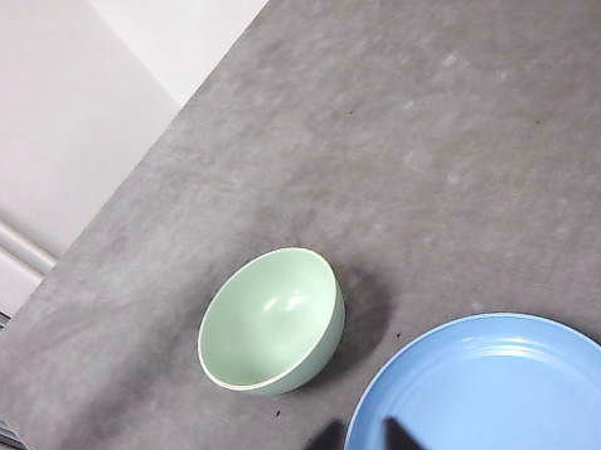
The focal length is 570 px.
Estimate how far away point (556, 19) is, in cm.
58.3
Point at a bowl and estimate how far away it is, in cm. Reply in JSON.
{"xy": [270, 320], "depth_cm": 53.4}
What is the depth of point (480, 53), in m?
0.609
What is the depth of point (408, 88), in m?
0.633
